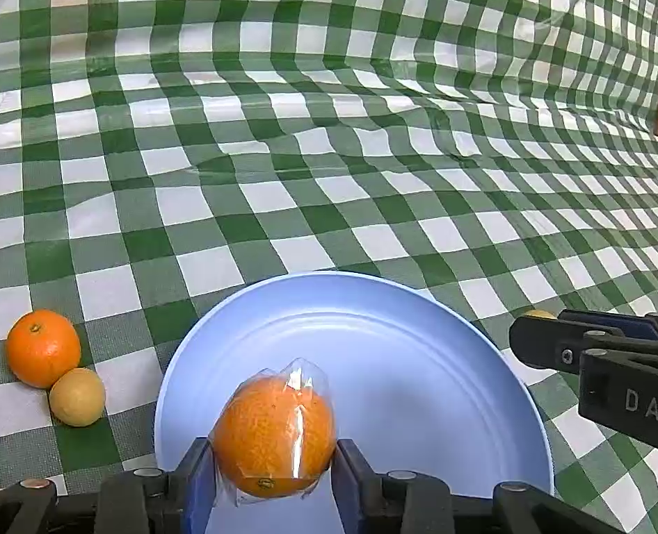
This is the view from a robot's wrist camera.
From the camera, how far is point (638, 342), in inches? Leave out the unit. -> 5.4
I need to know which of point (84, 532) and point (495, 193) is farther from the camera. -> point (495, 193)
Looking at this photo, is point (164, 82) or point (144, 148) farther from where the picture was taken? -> point (164, 82)
